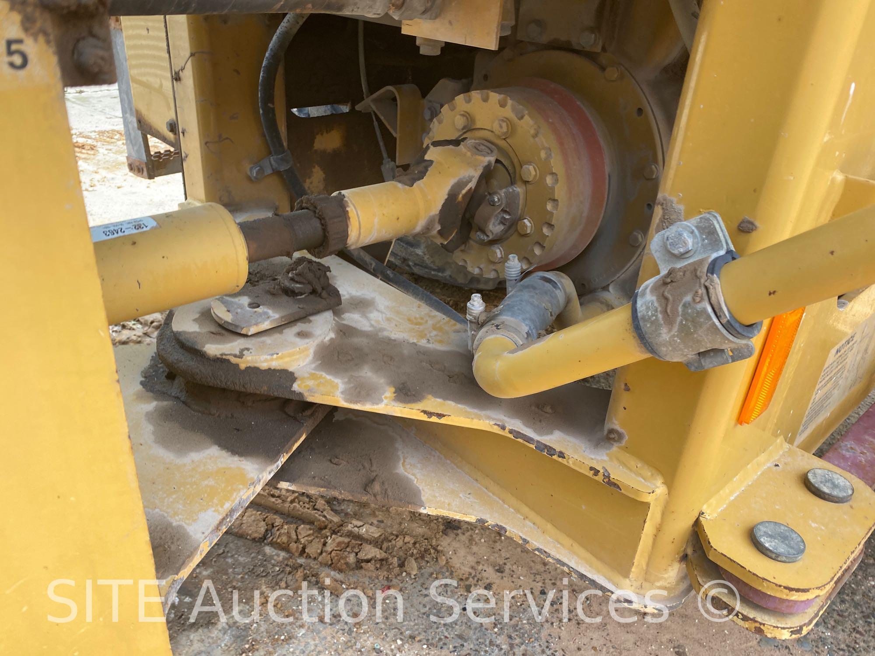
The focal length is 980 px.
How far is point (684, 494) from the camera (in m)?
1.339
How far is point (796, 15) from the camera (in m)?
1.085
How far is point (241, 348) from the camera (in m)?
1.492
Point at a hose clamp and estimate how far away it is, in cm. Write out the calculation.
Position in the image: (691, 299)
Endpoints: (686, 222), (696, 369)
Size in pixels = √((696 − 686)² + (369 − 222)²) = 147 px
Real size ≈ 17.0 cm
Depth = focal length × real size ÷ size in pixels = 980 × 17.0 ÷ 147 = 113.3 cm
